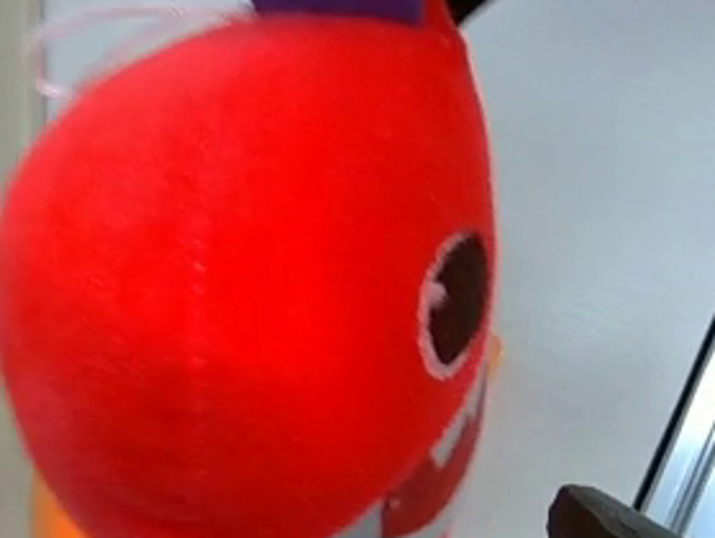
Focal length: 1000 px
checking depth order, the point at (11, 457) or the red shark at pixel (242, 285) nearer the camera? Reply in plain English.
When the point at (11, 457) and the red shark at pixel (242, 285) are compared by distance to the camera, the closer is the red shark at pixel (242, 285).
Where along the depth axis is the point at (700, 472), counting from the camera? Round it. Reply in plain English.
Seen from the camera, the point at (700, 472) lies at a depth of 18 in.
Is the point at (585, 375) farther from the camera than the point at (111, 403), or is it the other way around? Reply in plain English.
Comparing the point at (585, 375) with the point at (111, 403), the object at greater depth is the point at (585, 375).
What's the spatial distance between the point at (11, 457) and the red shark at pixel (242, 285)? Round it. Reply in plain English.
The Euclidean distance from the point at (11, 457) to the red shark at pixel (242, 285) measures 15 in.
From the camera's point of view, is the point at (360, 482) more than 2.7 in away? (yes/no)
yes
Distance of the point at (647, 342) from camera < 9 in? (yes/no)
no
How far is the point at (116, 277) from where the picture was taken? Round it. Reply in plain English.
The point at (116, 277) has a depth from the camera of 6 in.
